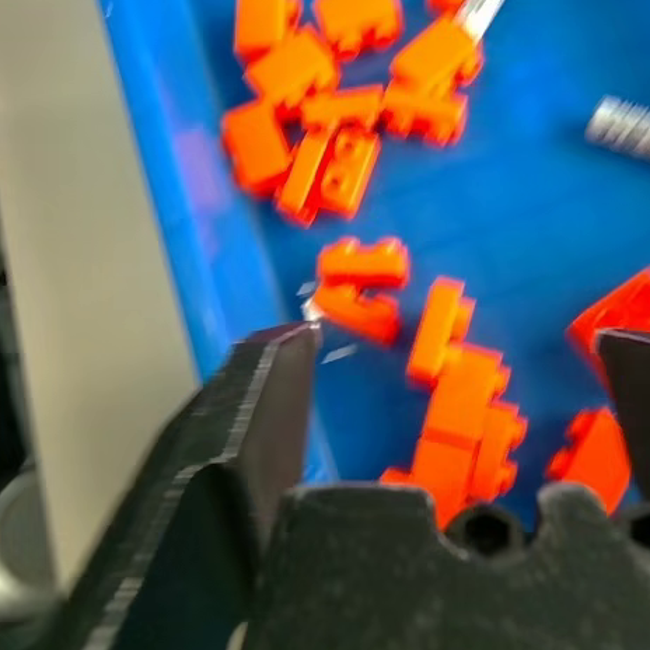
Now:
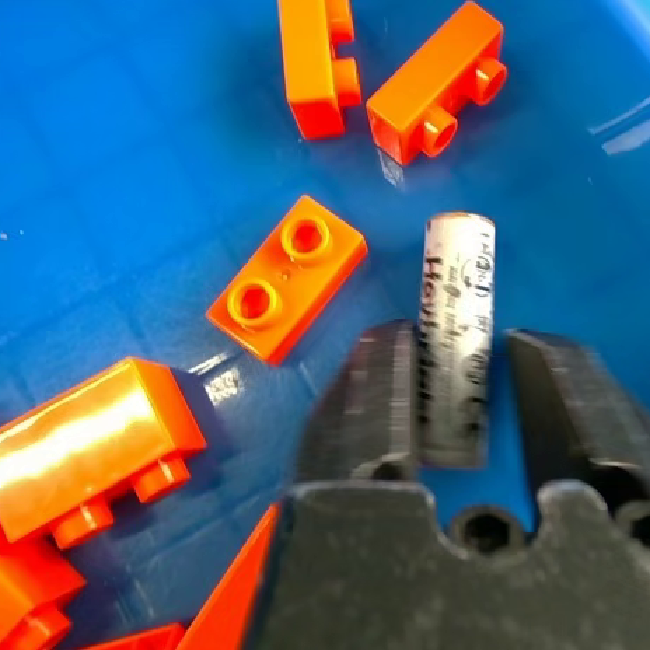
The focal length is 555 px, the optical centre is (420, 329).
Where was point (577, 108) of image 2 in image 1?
out of view
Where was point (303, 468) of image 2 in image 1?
on the gripper
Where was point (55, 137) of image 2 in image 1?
out of view
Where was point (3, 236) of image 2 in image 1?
out of view
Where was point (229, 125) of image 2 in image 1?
out of view
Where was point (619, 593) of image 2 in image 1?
on the gripper
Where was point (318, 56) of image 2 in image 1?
out of view
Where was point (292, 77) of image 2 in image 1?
out of view
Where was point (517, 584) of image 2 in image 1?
on the gripper
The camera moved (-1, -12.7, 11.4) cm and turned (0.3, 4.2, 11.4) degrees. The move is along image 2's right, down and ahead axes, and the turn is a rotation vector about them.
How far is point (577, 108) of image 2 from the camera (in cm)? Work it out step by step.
In image 1: out of view, so can't triangulate
Depth ≈ 12.1 cm
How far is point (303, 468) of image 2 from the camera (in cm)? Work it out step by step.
In image 1: it moves with the camera, so can't triangulate
Depth ≈ 6.6 cm
